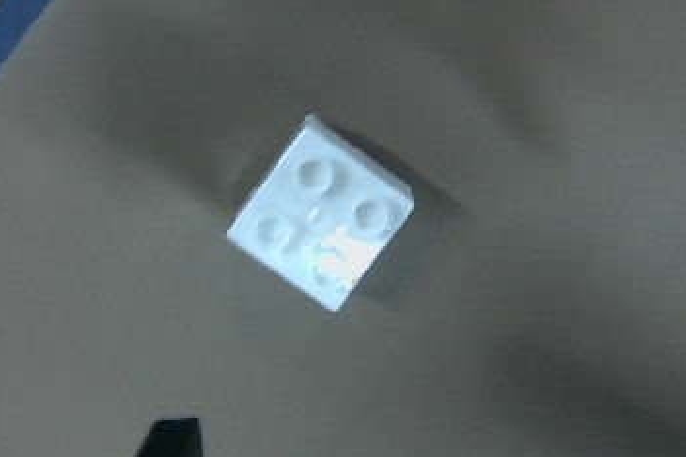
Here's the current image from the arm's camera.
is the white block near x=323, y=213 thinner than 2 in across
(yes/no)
Yes.

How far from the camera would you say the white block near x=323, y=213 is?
It's 21.2 cm away.

